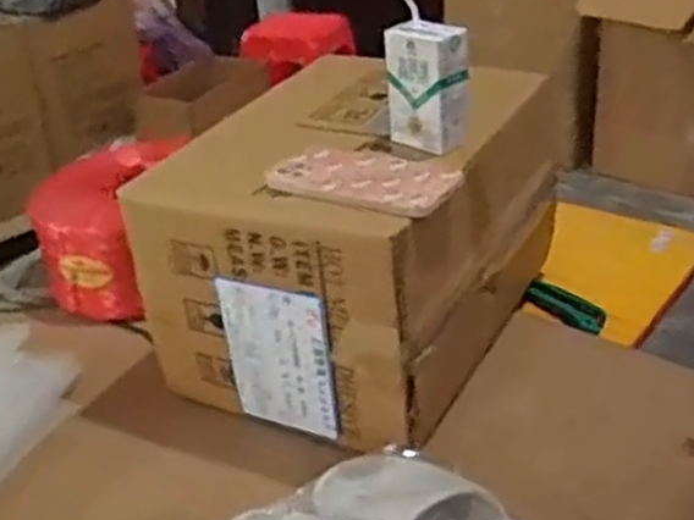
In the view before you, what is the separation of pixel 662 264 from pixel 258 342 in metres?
0.525

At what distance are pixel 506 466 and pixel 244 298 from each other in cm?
27.1

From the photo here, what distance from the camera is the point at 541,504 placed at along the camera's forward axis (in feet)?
2.495

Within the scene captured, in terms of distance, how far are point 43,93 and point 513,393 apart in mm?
1863

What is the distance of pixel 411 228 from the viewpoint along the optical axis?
2.330ft

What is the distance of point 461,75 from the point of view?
783mm

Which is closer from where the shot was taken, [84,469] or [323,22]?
[84,469]

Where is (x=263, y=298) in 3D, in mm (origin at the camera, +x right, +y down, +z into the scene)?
(-72, 33, 790)

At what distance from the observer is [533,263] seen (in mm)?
986

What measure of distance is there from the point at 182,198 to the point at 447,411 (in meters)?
0.314

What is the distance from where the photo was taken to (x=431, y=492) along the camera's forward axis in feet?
2.339

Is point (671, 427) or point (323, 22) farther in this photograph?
point (323, 22)

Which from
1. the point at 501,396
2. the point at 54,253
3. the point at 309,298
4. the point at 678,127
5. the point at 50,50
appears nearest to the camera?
the point at 309,298

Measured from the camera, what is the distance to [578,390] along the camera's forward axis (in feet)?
2.816

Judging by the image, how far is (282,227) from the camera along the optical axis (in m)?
0.750

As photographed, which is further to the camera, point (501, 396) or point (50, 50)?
point (50, 50)

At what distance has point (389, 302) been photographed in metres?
0.720

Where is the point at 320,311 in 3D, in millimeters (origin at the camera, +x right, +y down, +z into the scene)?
(-22, 44, 768)

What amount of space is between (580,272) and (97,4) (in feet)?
5.870

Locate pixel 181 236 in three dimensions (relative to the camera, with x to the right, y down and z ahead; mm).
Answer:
(-144, -21, 794)

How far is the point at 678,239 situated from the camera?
1098 mm

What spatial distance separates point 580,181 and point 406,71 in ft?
5.541

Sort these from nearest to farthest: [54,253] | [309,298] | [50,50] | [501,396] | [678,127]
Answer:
[309,298], [501,396], [54,253], [678,127], [50,50]
